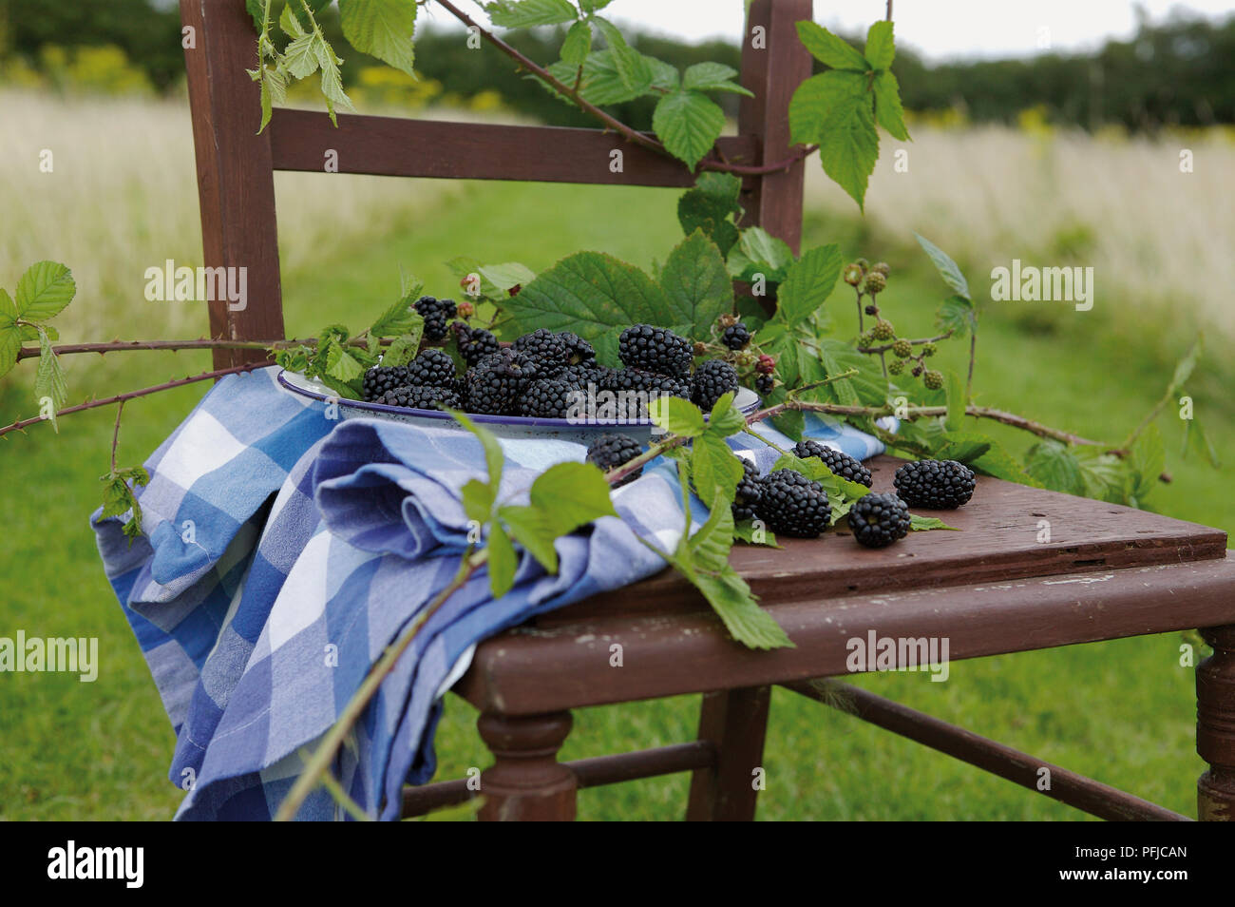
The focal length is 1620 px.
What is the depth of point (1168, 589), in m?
0.742
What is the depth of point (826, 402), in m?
0.923
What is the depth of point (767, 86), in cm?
106.2
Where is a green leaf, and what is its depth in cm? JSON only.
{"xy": [591, 301], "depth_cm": 86.9}
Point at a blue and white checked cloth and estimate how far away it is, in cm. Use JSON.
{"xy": [338, 585], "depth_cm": 70.2}
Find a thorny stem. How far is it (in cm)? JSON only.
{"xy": [173, 346], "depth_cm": 84.8}
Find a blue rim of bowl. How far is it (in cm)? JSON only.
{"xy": [477, 416], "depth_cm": 75.9}
